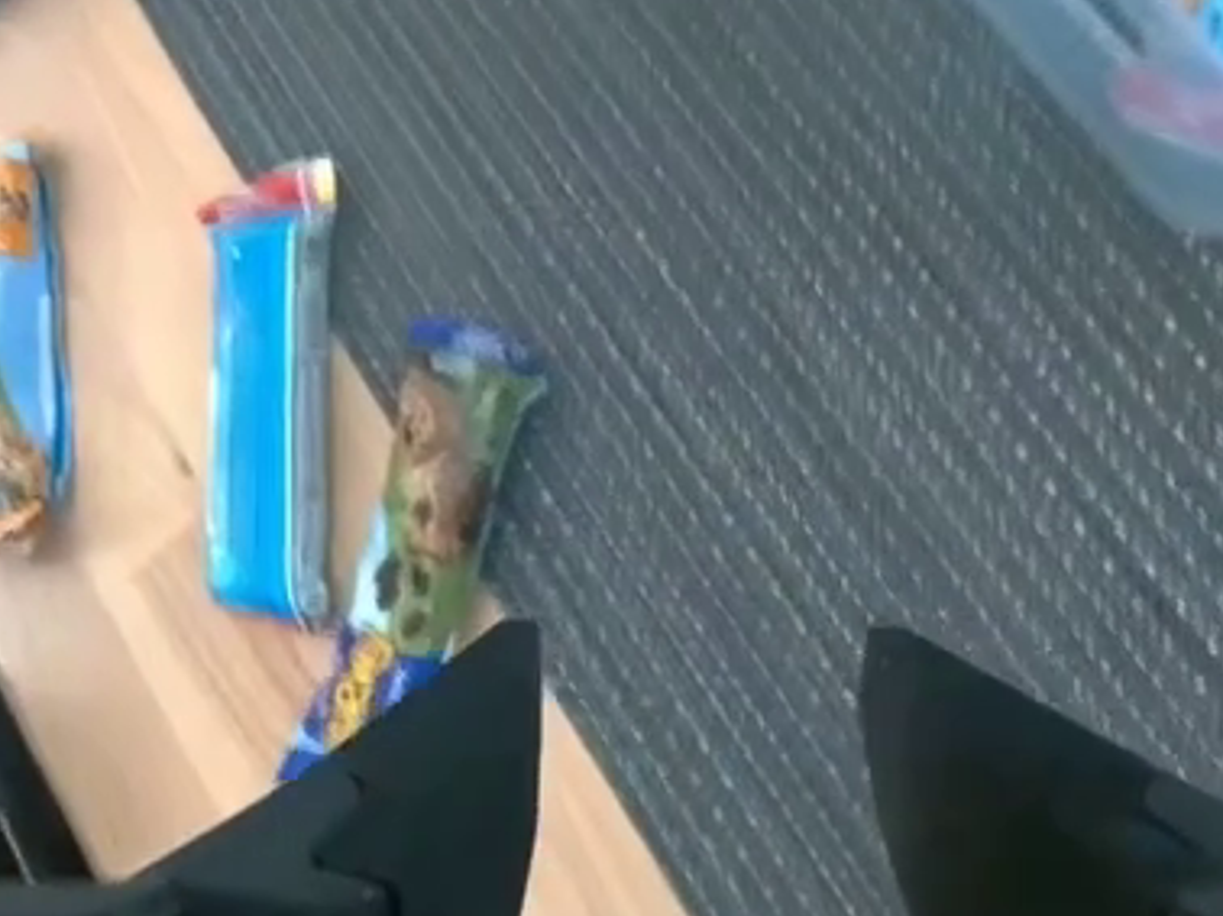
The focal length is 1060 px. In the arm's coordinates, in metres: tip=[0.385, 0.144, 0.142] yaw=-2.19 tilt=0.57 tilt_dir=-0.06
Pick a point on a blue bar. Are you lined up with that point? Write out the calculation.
Blue bar: pixel (260, 383)
Going straight down, the gripper lands at: (848, 658)
Error right in the image ~ -0.150 m
Error up in the image ~ 0.072 m
Image right, in the arm's axes = (cos(yaw), sin(yaw)) = (cos(-2.19), sin(-2.19)) = (-0.580, -0.814)
Image up, in the arm's axes = (-sin(yaw), cos(yaw)) = (0.814, -0.580)
Move = error right * image right + error up * image up = -0.150 * (-0.580, -0.814) + 0.072 * (0.814, -0.580) = (0.146, 0.080) m
New position = tip + move = (0.385, 0.144) + (0.146, 0.080) = (0.531, 0.224) m
Length of the move = sqrt(0.146**2 + 0.080**2) = 0.166 m
Lined up (within 0.02 m)? 0.166 >= 0.02, so no
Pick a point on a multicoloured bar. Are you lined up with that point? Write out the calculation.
Multicoloured bar: pixel (422, 525)
Going straight down, the gripper lands at: (848, 658)
Error right in the image ~ -0.101 m
Error up in the image ~ 0.033 m
Image right, in the arm's axes = (cos(yaw), sin(yaw)) = (cos(-2.19), sin(-2.19)) = (-0.580, -0.814)
Image up, in the arm's axes = (-sin(yaw), cos(yaw)) = (0.814, -0.580)
Move = error right * image right + error up * image up = -0.101 * (-0.580, -0.814) + 0.033 * (0.814, -0.580) = (0.085, 0.063) m
New position = tip + move = (0.385, 0.144) + (0.085, 0.063) = (0.470, 0.207) m
Length of the move = sqrt(0.085**2 + 0.063**2) = 0.106 m
Lined up (within 0.02 m)? 0.106 >= 0.02, so no
